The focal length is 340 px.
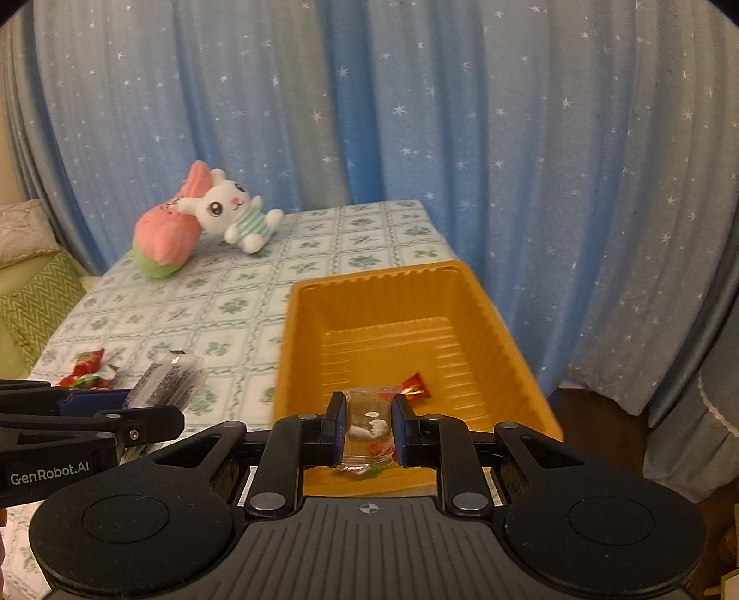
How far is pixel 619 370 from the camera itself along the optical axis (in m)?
1.013

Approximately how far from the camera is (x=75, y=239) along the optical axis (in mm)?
1093

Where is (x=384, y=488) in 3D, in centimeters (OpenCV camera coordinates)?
(1.1, 11.1, 20.9)

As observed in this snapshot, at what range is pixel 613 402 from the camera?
1.096m

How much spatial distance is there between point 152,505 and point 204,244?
781 mm

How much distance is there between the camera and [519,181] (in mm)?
728

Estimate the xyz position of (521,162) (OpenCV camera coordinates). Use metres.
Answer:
(0.361, -0.369, 0.699)

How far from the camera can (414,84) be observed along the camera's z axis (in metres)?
0.635

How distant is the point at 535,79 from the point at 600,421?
1154mm

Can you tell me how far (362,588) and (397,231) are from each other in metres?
0.639

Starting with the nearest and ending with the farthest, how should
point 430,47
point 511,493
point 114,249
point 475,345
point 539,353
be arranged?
point 511,493, point 475,345, point 430,47, point 539,353, point 114,249

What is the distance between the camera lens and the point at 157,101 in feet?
2.397

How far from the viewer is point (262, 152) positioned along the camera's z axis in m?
0.811

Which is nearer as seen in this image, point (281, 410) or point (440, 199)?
point (281, 410)

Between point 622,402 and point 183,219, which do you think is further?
point 622,402

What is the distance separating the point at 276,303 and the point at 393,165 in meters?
0.496

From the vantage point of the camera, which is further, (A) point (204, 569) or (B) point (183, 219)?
(B) point (183, 219)

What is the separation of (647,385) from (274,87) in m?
1.493

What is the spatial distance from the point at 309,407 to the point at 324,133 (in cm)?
61.5

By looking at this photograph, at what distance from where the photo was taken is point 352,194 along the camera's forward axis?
81.1 centimetres

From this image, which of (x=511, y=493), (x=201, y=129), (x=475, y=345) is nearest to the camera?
(x=511, y=493)

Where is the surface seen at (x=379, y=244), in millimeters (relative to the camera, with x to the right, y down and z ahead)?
(20, -134, 605)

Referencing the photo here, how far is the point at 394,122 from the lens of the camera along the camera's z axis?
713 millimetres
